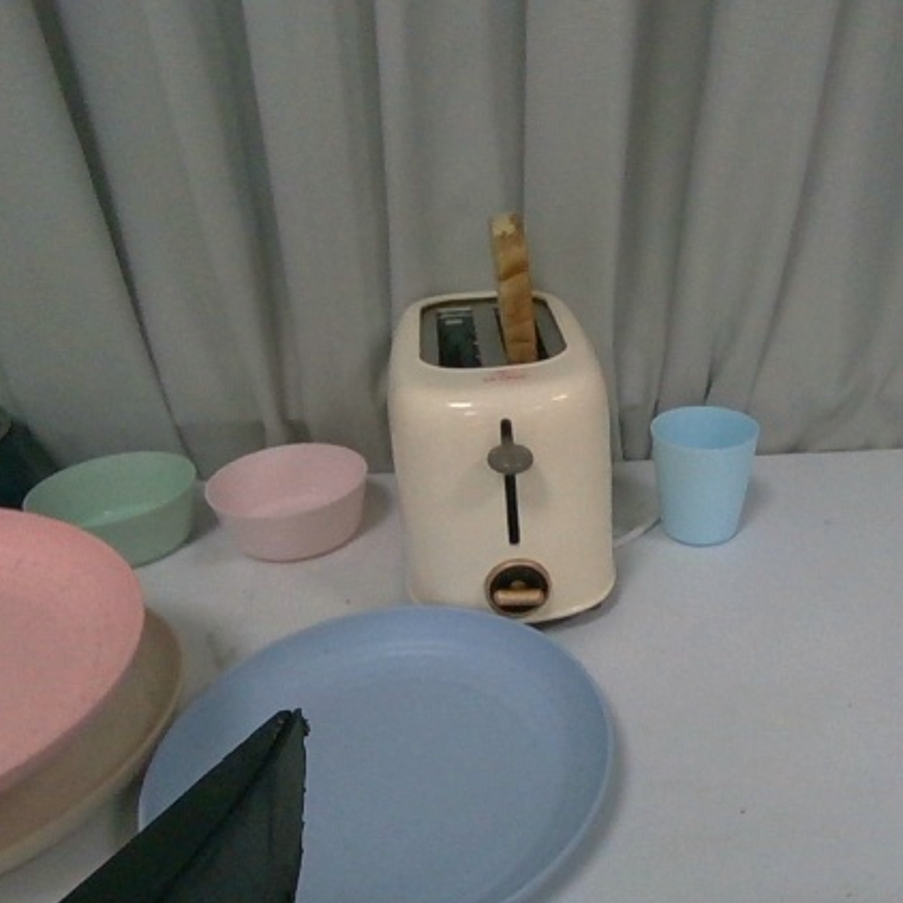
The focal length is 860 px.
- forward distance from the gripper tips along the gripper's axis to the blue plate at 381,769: 9 in.
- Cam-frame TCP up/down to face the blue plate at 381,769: Down.
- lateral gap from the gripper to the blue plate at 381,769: Left: 4 in.
